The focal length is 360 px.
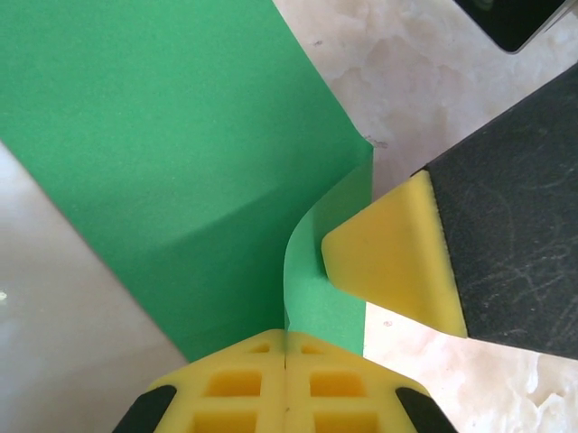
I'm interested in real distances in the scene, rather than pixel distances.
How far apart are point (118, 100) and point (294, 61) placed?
6.3cm

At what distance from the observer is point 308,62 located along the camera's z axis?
0.130 metres

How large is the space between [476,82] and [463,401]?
0.512ft

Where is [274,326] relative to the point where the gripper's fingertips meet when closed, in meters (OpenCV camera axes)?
(-0.004, -0.001, 0.018)

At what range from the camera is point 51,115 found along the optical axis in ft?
0.289

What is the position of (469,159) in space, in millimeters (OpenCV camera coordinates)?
(33, -11, 63)

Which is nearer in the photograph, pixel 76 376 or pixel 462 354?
pixel 76 376

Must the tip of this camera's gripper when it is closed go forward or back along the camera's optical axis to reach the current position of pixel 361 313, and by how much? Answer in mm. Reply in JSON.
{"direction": "forward", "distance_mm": 30}

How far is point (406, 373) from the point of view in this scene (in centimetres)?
13.7

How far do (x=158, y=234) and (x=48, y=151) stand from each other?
0.110 ft

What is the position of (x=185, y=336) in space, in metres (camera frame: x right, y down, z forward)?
(-0.027, 0.032, 0.098)

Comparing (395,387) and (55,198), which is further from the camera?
(55,198)

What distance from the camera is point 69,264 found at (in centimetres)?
8.7

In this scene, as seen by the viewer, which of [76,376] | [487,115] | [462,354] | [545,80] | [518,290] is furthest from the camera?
[545,80]

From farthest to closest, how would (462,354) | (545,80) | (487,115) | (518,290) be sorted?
(545,80) > (487,115) > (462,354) > (518,290)

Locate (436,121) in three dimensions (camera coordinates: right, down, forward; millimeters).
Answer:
(71, -46, 164)

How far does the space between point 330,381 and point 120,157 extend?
0.250 feet

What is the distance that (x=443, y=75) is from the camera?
0.171m

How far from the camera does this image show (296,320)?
0.344ft

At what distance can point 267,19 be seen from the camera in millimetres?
123

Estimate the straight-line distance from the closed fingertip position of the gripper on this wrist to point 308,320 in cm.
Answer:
1.6

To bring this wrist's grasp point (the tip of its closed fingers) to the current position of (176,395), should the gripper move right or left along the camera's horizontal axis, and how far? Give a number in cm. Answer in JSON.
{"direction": "left", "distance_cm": 1.9}

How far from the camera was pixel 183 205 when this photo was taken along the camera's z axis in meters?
0.102

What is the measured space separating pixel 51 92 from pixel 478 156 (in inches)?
3.88

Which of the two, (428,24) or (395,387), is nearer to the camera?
(395,387)

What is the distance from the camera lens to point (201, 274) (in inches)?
4.03

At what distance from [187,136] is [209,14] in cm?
4.2
